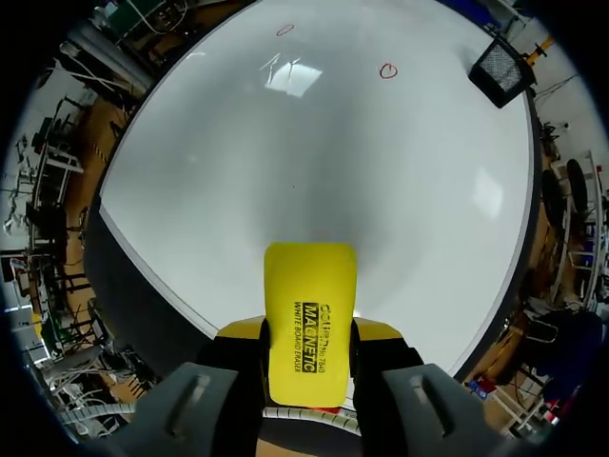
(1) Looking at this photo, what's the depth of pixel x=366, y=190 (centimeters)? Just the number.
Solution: 16.6
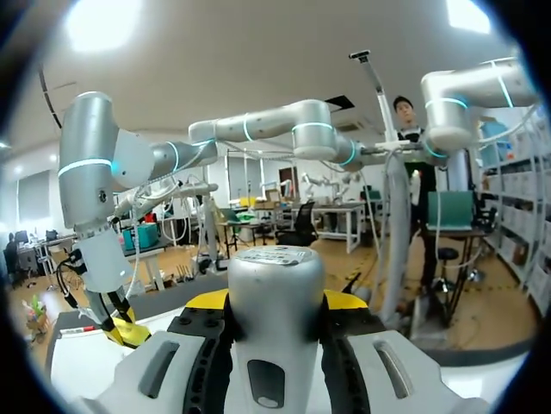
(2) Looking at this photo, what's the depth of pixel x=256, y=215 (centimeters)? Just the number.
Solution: 454.7
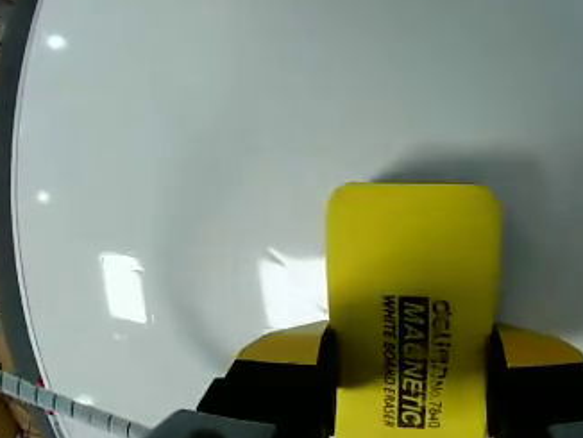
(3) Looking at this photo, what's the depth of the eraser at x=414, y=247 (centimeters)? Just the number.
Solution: 9.0
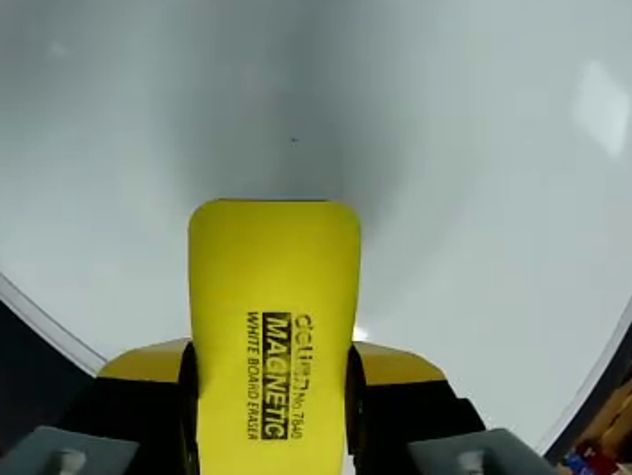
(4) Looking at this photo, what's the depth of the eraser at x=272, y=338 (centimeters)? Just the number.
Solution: 9.4
